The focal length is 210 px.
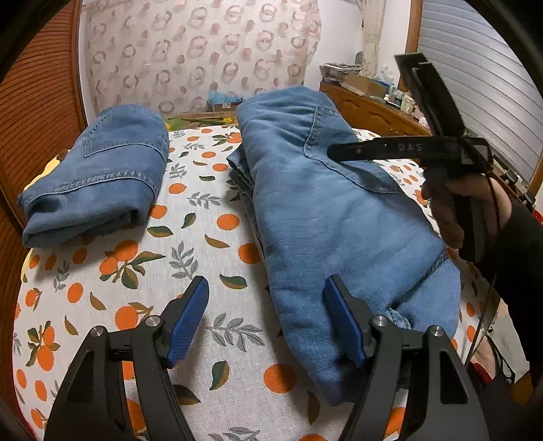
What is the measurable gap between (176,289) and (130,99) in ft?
6.802

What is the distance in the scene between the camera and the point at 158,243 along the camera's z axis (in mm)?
163

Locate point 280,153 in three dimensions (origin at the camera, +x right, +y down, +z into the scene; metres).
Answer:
(0.011, -0.059, 0.160)

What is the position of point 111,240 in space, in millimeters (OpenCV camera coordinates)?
(-144, 12, 156)

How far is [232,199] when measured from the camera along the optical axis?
211mm

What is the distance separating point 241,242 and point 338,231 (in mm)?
83

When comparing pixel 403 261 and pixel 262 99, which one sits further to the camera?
pixel 262 99

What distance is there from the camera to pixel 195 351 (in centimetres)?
10.9

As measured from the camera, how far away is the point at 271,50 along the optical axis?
1425mm

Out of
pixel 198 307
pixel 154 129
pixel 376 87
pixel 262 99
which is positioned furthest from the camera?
pixel 376 87

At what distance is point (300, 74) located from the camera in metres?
1.648

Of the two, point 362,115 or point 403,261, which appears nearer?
point 403,261

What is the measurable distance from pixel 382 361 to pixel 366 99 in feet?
5.970

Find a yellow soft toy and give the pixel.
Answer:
(46, 170)

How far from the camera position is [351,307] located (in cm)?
8.1

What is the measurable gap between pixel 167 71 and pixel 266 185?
6.459 ft

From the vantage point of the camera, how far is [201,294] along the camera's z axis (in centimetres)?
10.0

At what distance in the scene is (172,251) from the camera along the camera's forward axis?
16.0 cm
